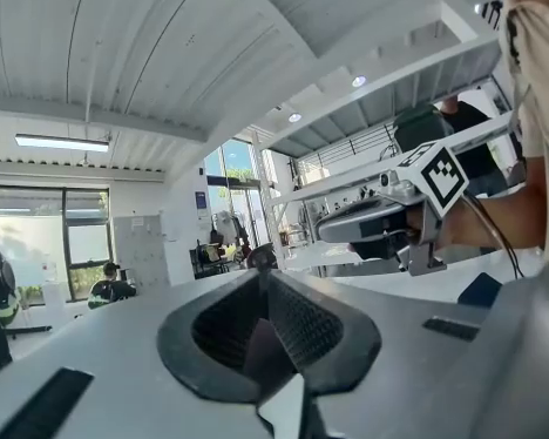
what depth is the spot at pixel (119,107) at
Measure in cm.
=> The depth is 136.1 cm.
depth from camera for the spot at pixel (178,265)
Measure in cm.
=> Approximately 337.2 cm.
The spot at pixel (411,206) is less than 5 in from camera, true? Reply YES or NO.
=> NO
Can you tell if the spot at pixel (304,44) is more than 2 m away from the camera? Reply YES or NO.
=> NO
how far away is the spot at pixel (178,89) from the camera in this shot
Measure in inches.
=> Roughly 57.7 in from the viewpoint.
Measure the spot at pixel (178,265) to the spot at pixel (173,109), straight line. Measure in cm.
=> Close to 294.8 cm.
